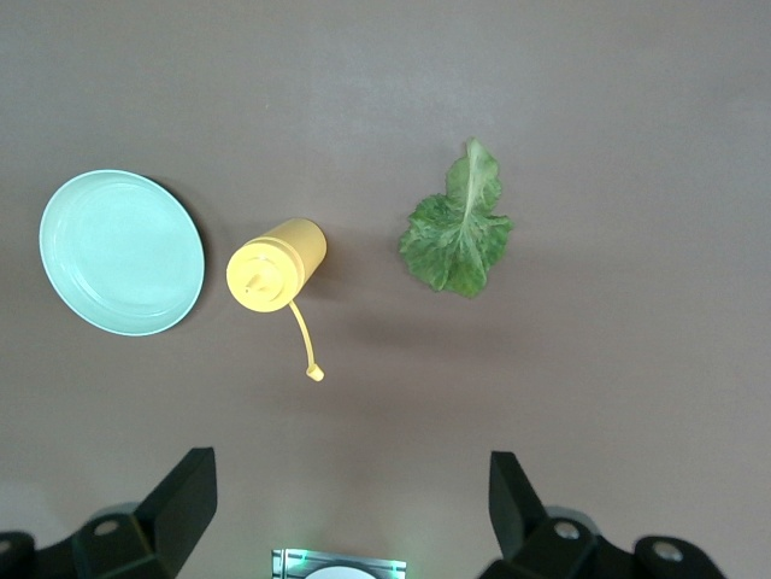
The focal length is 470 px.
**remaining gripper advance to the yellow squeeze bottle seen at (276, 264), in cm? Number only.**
23.6

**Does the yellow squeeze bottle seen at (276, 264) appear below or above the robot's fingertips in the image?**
above

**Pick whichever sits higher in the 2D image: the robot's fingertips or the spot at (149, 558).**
the robot's fingertips

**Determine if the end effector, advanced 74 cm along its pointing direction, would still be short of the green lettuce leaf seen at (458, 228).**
no

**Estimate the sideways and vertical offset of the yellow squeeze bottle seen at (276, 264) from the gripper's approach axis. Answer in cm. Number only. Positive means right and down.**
[-8.1, -5.6]

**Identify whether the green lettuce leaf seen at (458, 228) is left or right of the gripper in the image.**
right

